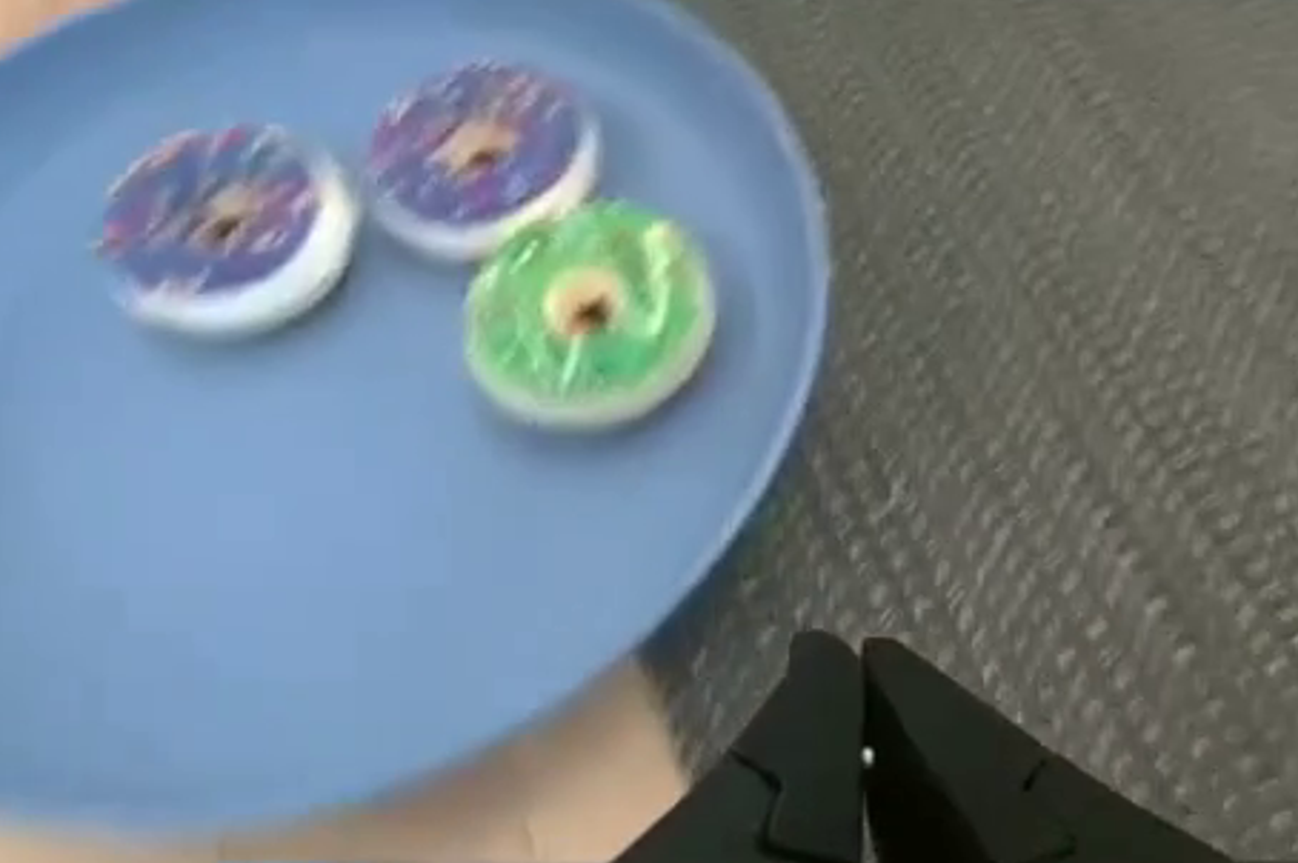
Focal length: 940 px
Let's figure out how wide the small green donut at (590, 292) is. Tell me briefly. The small green donut at (590, 292): about 4.7 centimeters.
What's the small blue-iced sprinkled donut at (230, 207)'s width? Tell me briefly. Looks like 4.9 centimeters.
